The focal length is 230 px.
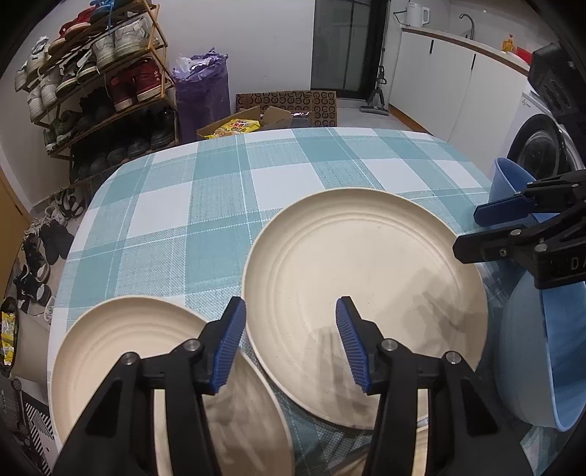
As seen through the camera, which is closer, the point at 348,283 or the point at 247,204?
the point at 348,283

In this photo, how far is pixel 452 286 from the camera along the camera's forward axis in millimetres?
153

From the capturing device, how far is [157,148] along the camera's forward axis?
0.70 metres

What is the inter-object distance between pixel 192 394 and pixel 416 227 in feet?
0.68

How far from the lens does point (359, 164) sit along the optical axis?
0.27 metres

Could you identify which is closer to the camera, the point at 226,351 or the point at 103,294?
the point at 226,351

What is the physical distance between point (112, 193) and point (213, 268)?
214 millimetres

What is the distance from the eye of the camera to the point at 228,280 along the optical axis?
0.545 ft

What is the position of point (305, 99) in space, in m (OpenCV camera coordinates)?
(0.063, -0.654, 0.875)

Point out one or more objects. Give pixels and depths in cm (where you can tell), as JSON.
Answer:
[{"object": "teal-and-white checked tablecloth", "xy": [205, 204], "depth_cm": 21.6}, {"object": "shoe rack", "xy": [97, 82]}, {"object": "white kettle", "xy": [418, 14]}, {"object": "open cardboard box", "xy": [253, 122], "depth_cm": 65.5}, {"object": "purple bag", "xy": [201, 95], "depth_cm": 55.4}]

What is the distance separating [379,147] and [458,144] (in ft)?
3.95

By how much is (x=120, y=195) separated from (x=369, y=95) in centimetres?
185.8

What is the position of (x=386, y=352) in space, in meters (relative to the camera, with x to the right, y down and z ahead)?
(0.034, 0.039, 0.068)

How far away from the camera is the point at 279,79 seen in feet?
2.66

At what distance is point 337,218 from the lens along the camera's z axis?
0.19 meters

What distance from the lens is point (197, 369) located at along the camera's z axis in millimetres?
63

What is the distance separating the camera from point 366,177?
25.3 cm

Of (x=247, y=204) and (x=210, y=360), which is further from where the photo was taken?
(x=247, y=204)
